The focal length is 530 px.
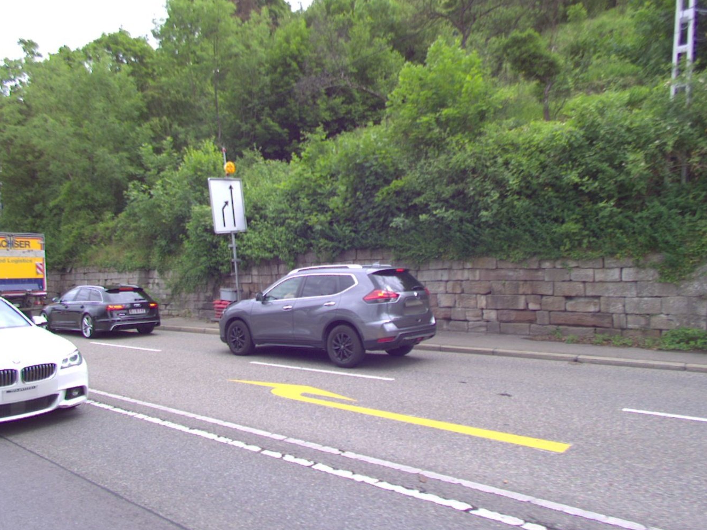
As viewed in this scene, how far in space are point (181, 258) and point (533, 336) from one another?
1337cm

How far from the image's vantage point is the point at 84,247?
77.5 feet

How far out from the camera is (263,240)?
621 inches

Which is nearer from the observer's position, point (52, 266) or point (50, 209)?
point (52, 266)

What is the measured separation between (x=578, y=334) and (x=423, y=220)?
160 inches

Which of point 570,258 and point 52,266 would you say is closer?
point 570,258

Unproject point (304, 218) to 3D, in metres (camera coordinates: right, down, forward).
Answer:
(-1.35, -1.21, 14.34)

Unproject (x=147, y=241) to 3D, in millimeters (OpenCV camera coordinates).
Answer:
(-8517, -955, 21402)

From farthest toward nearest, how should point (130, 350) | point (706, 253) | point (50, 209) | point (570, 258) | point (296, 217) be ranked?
point (50, 209)
point (296, 217)
point (130, 350)
point (570, 258)
point (706, 253)

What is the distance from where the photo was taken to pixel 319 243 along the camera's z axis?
1437 centimetres

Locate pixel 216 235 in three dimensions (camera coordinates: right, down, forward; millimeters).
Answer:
(-4491, -923, 17081)

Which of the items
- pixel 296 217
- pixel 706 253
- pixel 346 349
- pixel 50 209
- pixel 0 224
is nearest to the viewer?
pixel 346 349

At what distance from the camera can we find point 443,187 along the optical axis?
12.3 metres

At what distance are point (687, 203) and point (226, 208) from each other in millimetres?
11469

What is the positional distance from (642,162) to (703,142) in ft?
4.15

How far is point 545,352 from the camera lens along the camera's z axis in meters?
9.53

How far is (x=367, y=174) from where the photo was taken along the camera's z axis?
13.0 metres

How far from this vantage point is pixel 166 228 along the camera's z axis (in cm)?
2077

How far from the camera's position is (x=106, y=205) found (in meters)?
24.6

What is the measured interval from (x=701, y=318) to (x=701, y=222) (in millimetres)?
1612

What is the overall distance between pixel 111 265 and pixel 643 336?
19468 millimetres

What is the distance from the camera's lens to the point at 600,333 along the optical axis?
1054 cm

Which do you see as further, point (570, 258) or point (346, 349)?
point (570, 258)
